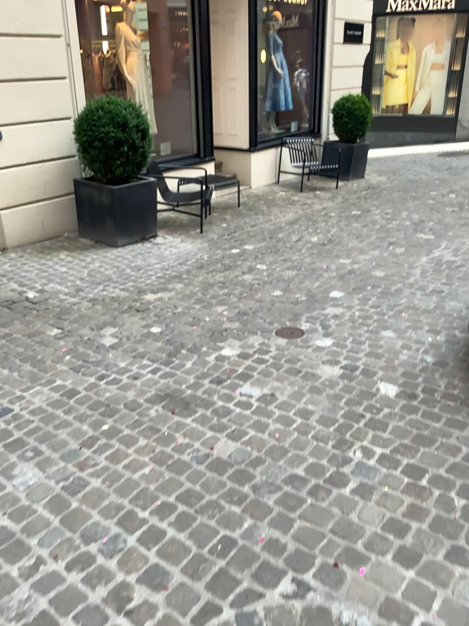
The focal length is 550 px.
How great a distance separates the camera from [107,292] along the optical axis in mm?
4255

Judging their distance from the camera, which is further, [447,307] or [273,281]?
[273,281]

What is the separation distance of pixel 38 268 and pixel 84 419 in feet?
8.94

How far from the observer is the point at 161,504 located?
2011 millimetres

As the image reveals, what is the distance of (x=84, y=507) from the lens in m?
2.02

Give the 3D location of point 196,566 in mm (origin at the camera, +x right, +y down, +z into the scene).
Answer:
(-118, 798, 1743)

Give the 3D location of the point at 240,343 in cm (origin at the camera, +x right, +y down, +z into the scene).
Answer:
(4, 18, 326)

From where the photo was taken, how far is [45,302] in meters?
4.11

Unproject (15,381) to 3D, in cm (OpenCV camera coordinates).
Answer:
(-118, 37, 295)

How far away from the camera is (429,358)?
2.96m

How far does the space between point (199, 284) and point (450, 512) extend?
280 cm

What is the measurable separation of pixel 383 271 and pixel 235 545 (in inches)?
120

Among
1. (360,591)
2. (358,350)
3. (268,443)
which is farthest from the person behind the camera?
(358,350)

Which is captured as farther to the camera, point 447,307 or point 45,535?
point 447,307

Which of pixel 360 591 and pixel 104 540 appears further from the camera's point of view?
pixel 104 540

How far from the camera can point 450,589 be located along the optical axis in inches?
63.9

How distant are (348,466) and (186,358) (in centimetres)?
123

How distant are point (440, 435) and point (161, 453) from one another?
1.17 m

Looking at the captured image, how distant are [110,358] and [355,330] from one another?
1.48 m

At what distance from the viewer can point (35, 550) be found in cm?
185

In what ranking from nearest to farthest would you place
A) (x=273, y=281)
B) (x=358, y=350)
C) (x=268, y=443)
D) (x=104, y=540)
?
(x=104, y=540) → (x=268, y=443) → (x=358, y=350) → (x=273, y=281)

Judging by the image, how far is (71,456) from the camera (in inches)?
91.0

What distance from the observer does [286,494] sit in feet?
6.66
